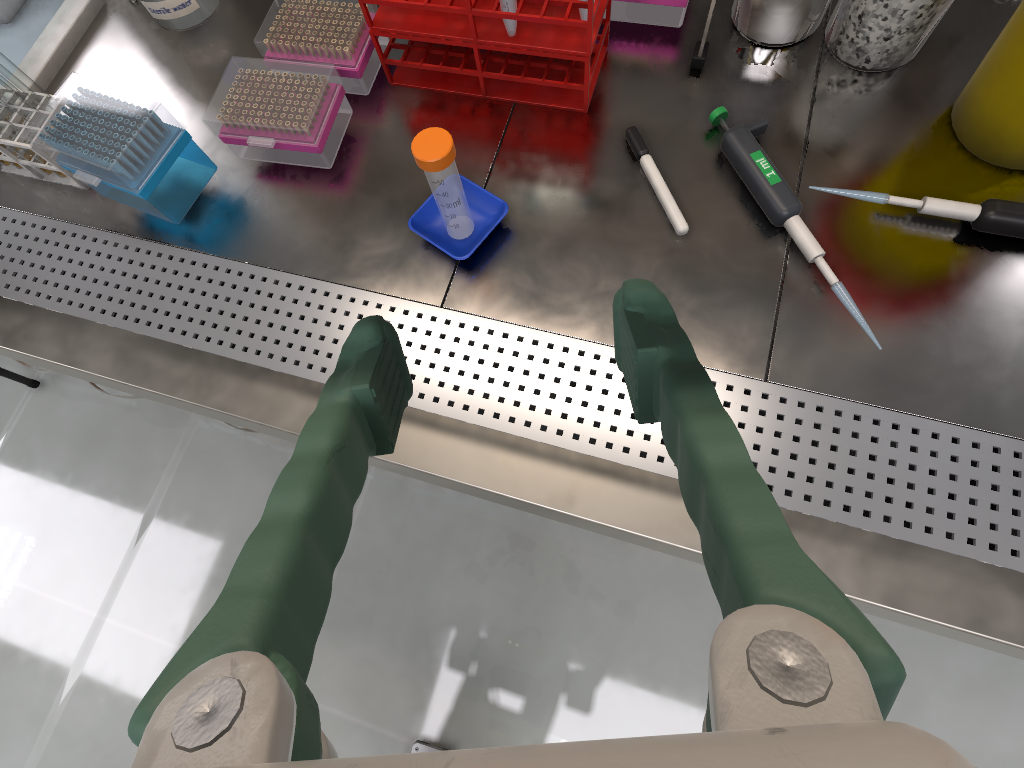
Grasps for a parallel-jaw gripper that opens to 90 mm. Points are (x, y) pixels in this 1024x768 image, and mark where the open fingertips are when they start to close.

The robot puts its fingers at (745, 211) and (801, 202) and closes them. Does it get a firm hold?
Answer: Yes

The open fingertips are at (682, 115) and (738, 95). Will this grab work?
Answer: No

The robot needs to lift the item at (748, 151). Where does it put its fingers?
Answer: [[742, 220], [810, 203]]

